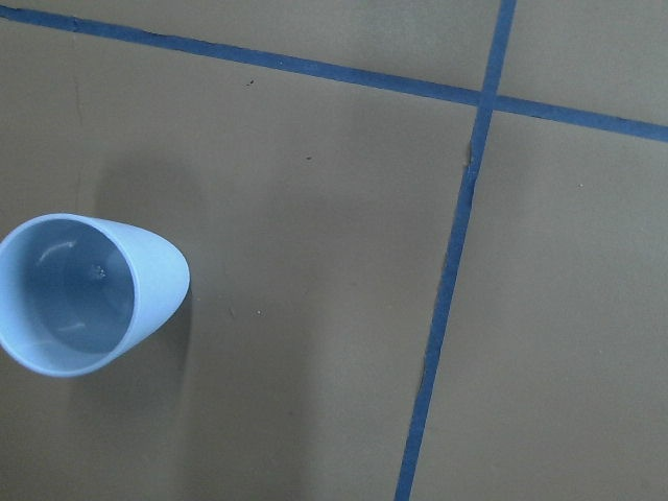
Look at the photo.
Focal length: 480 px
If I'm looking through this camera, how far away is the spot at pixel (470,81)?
Roughly 321 mm from the viewpoint.
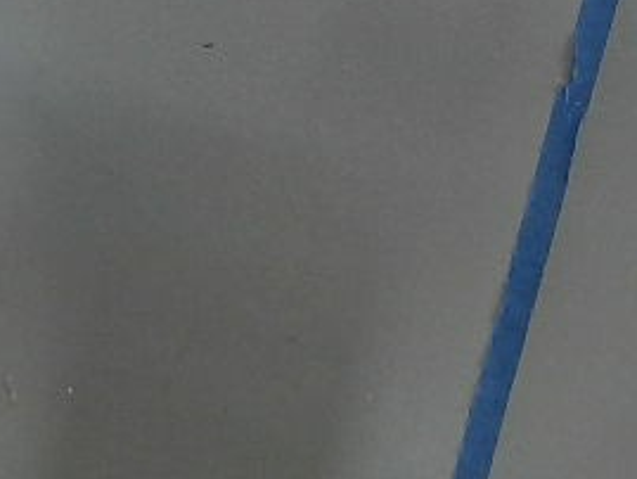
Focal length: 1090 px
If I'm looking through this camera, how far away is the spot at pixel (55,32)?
Roughly 334 mm from the viewpoint.
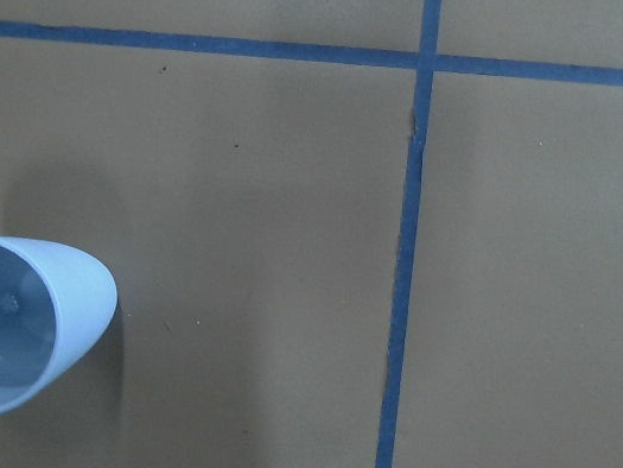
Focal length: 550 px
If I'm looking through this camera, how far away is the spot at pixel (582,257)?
Roughly 335 mm from the viewpoint.
